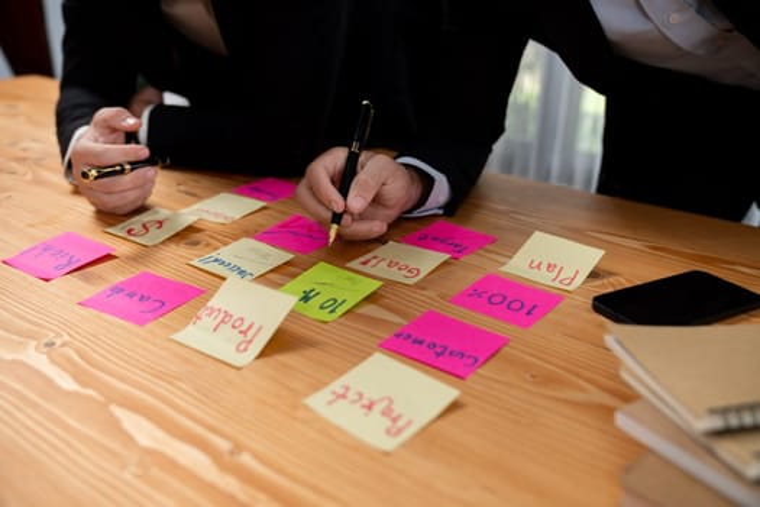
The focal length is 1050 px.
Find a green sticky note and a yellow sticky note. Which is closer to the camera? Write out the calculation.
Green sticky note: at (329, 291), depth ≈ 88.1 cm
Yellow sticky note: at (382, 401), depth ≈ 74.6 cm
Depths: 74.6 < 88.1
Closer to the camera: yellow sticky note
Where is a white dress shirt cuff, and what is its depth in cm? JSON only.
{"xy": [435, 191], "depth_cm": 102.2}
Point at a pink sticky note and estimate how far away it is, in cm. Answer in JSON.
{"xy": [445, 344], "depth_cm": 80.9}
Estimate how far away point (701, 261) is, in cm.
92.7
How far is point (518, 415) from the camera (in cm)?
74.0
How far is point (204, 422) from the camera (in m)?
0.735
